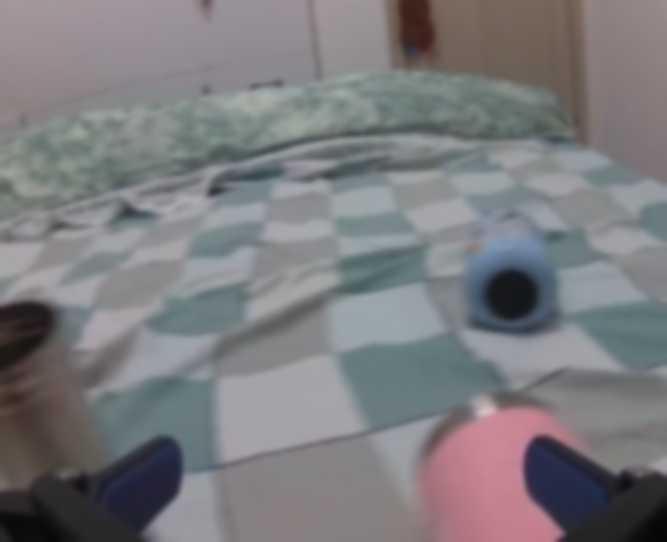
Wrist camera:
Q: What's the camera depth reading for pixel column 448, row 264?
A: 562 mm.
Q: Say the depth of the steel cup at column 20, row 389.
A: 192 mm.
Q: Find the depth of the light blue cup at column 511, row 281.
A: 421 mm.
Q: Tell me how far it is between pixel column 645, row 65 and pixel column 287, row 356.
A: 2157 mm.
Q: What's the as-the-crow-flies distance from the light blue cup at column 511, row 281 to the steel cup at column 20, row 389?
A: 360 mm.
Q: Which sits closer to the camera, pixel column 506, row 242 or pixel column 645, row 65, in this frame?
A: Pixel column 506, row 242.
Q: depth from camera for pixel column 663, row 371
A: 335 mm.
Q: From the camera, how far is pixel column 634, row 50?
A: 1902 mm.
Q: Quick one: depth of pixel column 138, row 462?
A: 118 mm.
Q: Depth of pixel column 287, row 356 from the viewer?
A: 443 mm.
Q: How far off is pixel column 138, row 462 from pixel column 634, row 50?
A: 2434 mm.
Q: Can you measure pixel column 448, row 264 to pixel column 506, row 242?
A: 136 mm.
